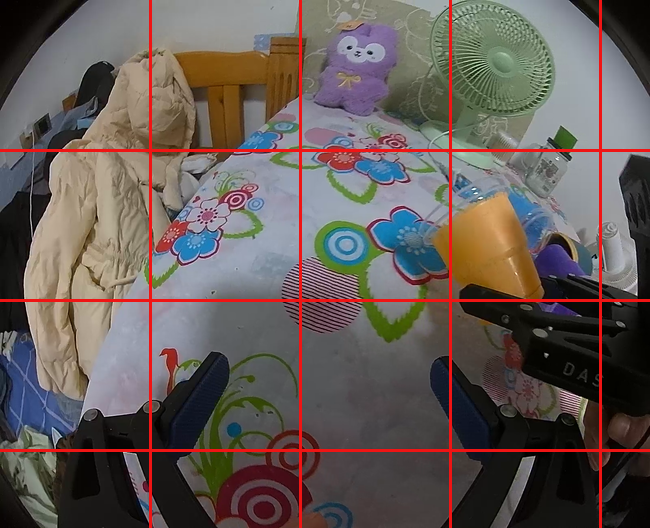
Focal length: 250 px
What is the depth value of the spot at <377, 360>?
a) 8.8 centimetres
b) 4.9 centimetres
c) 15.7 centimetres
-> c
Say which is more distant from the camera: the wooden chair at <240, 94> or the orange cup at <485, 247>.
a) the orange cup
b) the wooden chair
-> b
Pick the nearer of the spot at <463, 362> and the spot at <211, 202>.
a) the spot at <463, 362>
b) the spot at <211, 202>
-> a
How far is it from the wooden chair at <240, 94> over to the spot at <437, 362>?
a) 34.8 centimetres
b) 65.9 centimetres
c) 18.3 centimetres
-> b
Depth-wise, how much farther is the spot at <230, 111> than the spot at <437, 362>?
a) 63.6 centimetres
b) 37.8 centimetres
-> b
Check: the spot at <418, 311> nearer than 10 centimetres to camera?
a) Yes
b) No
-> b
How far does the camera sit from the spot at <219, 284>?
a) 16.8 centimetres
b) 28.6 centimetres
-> a
